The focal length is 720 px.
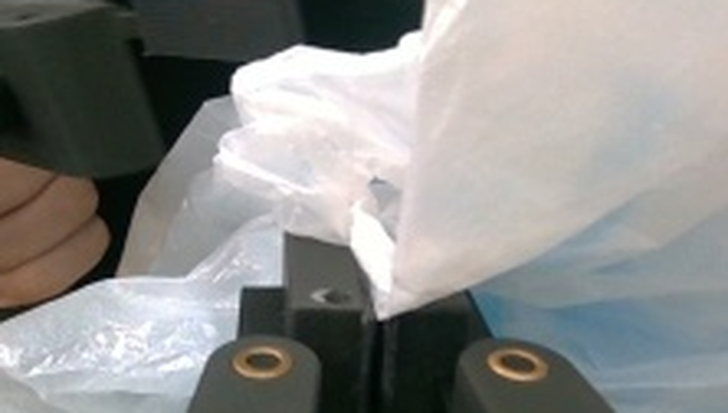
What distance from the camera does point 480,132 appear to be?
0.290 ft

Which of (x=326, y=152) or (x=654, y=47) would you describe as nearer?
(x=654, y=47)

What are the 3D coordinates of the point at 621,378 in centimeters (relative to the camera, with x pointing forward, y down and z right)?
(10.4, 2.4, 3.5)

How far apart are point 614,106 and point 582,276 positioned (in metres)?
0.02

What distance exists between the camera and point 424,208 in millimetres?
88

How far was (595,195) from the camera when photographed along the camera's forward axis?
0.09 meters

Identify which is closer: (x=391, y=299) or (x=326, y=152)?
(x=391, y=299)

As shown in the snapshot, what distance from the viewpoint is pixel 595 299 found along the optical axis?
3.92 inches

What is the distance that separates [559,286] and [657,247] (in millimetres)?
13

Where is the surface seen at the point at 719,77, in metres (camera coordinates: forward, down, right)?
(0.090, -0.016, 0.042)

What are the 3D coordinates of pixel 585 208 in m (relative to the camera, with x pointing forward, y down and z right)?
(0.091, 0.000, 0.027)

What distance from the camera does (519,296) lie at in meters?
0.10

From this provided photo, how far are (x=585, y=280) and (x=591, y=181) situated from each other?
0.01 meters

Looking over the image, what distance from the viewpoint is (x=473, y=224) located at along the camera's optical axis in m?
0.09

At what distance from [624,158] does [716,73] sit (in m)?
0.01

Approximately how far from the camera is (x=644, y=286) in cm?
10.0

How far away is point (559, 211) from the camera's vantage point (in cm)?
9.1

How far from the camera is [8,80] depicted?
0.304ft

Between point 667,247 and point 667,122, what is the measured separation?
0.02m
